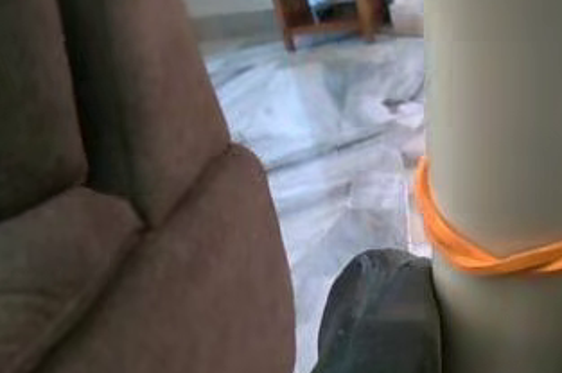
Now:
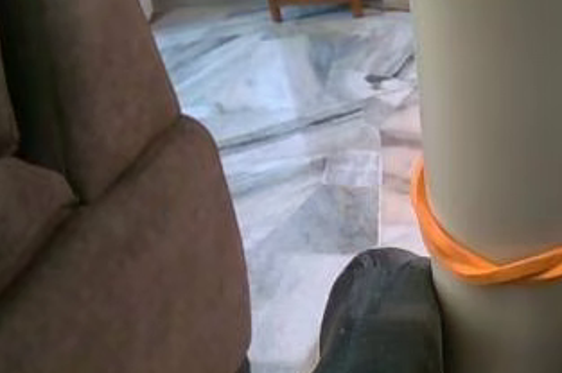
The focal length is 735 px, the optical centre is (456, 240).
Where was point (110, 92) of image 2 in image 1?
[168, 122]
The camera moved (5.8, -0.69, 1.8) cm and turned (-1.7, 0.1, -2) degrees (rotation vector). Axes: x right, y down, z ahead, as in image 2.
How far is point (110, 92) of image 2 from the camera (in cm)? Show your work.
Same point in image 1: (168, 122)
Lens distortion: small
Without the rotation = (168, 122) rotated by (1.7, -0.1, 2) degrees = (170, 89)
Parallax in x = 170 - 110 = 60 px
Pixels from centre = 170 - 456 = -286 px
Depth = (focal length * move right - pixels from centre * move ahead) / parallax = (735 * 5.8 - (-286) * 1.8) / 60 = (4263 - (-514.8)) / 60 = 4777.8 / 60 = 79.6 cm
